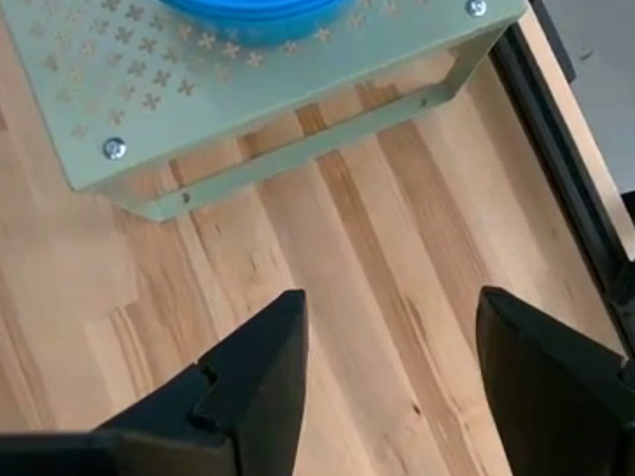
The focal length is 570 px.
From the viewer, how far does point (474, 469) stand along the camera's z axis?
36.9 cm

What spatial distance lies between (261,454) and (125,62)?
0.707ft

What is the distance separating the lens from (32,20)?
244 mm

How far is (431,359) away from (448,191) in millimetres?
113

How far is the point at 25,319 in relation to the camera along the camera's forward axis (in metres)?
0.369

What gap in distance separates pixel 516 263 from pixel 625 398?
332mm

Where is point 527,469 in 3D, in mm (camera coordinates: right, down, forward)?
(31, 34, 83)

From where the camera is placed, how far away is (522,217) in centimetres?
38.1

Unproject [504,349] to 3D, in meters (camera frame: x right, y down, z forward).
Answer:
(0.030, 0.017, 0.089)

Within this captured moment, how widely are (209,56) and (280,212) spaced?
148mm

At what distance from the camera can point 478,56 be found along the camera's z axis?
0.315 metres

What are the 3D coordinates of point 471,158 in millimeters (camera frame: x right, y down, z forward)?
(106, -55, 384)

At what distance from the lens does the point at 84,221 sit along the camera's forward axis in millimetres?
375

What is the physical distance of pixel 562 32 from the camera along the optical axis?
49.72 inches

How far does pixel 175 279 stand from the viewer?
1.225 feet

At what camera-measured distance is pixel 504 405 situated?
0.296 feet

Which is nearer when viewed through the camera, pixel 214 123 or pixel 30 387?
pixel 214 123

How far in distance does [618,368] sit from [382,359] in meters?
0.309

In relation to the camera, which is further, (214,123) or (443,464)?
(443,464)

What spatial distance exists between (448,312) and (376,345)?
53mm
